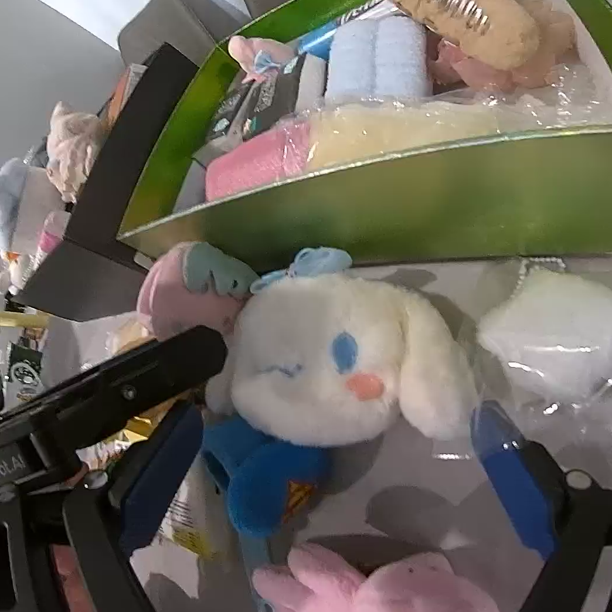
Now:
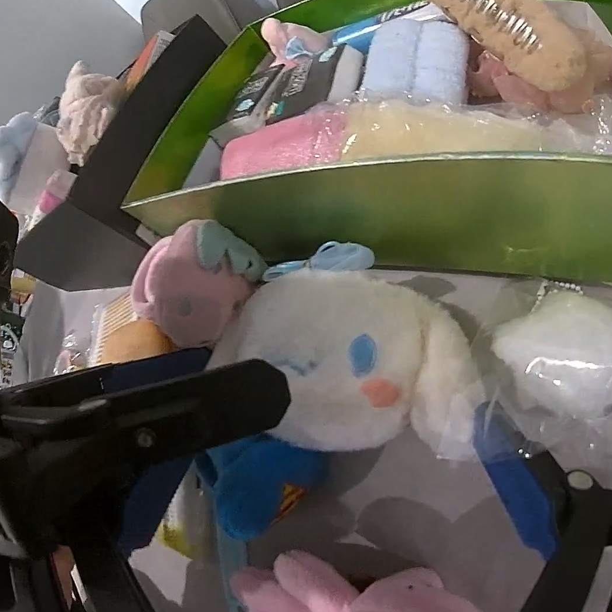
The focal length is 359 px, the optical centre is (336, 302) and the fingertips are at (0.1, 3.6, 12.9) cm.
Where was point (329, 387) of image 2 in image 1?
[316, 386]
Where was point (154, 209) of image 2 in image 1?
[147, 237]
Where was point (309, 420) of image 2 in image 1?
[303, 419]
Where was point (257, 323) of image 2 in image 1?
[246, 335]
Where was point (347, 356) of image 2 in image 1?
[329, 356]
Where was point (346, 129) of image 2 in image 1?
[308, 139]
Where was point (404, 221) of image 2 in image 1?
[371, 220]
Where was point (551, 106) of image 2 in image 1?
[516, 84]
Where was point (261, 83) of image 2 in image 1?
[235, 101]
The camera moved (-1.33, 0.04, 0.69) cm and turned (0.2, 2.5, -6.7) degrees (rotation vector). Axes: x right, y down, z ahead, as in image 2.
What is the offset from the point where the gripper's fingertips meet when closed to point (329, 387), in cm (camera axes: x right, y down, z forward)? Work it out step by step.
Same point in image 1: (316, 386)
Lens distortion: small
Corrected for the turn = (316, 386) rotated by (-0.2, -2.5, 6.7) degrees = (290, 384)
Disparity in x = 290 − 329 = -39 px
Pixels from centre = 290 − 336 = -46 px
Depth = (focal length × move right − pixels from centre × move ahead) / disparity = (359 × (-1.33) − (-46) × 0.69) / (-39) = (-477.47 − (-31.74)) / (-39) = -445.73 / (-39) = 11.4 cm
Right of the camera = (x − centre x) × depth / focal length = (329 − 336) × 11.4 / 359 = -0.2 cm
Down from the camera = (y − centre y) × depth / focal length = (387 − 302) × 11.4 / 359 = 2.7 cm
Offset = (right, down, depth) − fingertips = (-0.2, 2.7, 11.4) − (0.1, 3.6, 12.9) = (-0.3, -0.9, -1.5) cm
Would the fingertips close on that exact spot? maybe
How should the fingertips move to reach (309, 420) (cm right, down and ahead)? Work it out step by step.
Same point in image 1: (303, 419)
Lens distortion: small
Corrected for the turn = (303, 419) rotated by (-0.2, -2.5, 6.7) degrees = (273, 415)
Disparity in x = 273 − 309 = -36 px
Pixels from centre = 273 − 336 = -63 px
Depth = (focal length × move right − pixels from centre × move ahead) / disparity = (359 × (-1.33) − (-63) × 0.69) / (-36) = (-477.47 − (-43.47)) / (-36) = -434 / (-36) = 12.1 cm
Right of the camera ≈ -1.0 cm
Down from the camera ≈ 4.1 cm
Offset = (right, down, depth) − fingertips = (-1.0, 4.1, 12.1) − (0.1, 3.6, 12.9) = (-1.1, 0.5, -0.8) cm
Would the fingertips close on that exact spot? yes
